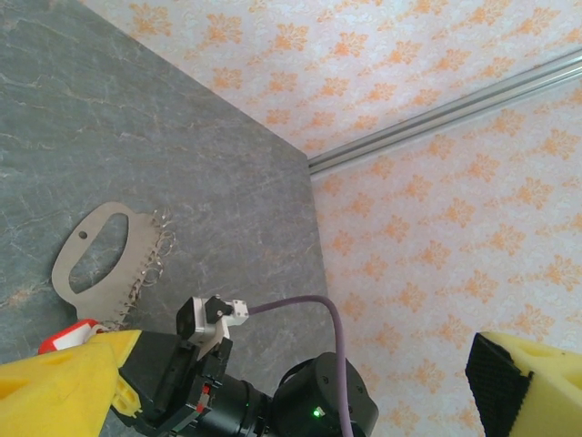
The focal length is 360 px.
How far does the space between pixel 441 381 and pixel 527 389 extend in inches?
26.09

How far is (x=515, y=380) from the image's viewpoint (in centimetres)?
7.6

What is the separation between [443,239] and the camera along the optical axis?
2.259ft

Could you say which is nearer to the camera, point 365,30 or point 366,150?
point 365,30

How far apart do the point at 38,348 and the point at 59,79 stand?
264 mm

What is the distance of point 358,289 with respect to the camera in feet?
2.497

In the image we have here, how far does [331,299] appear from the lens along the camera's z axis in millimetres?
789

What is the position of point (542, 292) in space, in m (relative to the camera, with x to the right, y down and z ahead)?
(0.423, 0.121, 0.586)

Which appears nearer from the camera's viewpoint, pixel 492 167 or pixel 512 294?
pixel 512 294

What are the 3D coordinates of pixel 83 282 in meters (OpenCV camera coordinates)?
(-0.191, 0.059, 0.333)

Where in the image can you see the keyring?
(101, 264)

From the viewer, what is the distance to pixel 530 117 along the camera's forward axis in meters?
0.646

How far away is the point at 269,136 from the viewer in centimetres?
71.9

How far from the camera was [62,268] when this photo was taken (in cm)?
32.0

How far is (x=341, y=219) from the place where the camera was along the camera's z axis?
0.818 metres

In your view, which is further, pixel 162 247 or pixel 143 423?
pixel 162 247

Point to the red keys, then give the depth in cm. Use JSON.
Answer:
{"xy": [64, 338], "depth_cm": 26.8}

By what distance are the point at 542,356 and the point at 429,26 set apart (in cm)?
57.0

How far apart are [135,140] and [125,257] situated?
14.5 cm
